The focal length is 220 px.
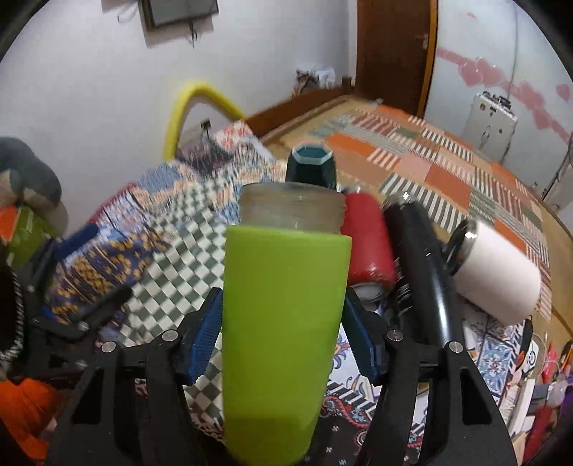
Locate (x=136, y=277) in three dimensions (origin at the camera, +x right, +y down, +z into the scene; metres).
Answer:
(-0.185, 0.051, 0.239)

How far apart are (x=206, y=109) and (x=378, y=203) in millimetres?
1281

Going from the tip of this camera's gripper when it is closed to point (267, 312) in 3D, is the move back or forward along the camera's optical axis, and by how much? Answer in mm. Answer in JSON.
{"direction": "back", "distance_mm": 42}

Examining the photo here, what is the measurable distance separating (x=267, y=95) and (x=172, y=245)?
159.6 cm

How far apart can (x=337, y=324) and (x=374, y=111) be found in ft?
3.907

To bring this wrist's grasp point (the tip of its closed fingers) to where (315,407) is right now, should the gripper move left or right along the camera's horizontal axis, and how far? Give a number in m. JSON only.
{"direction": "right", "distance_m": 0.019}

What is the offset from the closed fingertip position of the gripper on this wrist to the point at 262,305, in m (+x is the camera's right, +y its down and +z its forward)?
(-0.008, -0.009, -0.042)

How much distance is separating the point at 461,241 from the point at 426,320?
0.098 metres

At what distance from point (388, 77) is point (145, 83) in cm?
238.7

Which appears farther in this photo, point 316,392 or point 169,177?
point 169,177

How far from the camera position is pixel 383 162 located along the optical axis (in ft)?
2.161

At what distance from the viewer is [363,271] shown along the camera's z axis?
17.0 cm

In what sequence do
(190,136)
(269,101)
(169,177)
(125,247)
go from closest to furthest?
(125,247) < (169,177) < (190,136) < (269,101)

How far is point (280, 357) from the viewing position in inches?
3.43

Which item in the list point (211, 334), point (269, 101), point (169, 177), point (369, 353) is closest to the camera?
point (369, 353)

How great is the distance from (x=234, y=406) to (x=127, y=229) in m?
0.395

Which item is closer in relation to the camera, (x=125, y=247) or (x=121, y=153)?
(x=125, y=247)

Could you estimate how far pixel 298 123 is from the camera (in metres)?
0.855

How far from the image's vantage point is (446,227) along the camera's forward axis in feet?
1.564

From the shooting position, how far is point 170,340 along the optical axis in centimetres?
7.0

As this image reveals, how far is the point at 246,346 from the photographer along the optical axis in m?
0.090

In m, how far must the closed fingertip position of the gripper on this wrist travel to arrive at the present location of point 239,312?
0.042

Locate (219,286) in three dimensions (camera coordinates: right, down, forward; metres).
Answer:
(-0.067, 0.053, 0.234)

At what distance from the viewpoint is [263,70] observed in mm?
1244

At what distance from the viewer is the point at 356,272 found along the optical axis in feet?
0.562

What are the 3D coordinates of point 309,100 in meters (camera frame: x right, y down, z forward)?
(0.135, -0.634, 0.879)

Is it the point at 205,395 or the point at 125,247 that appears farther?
the point at 125,247
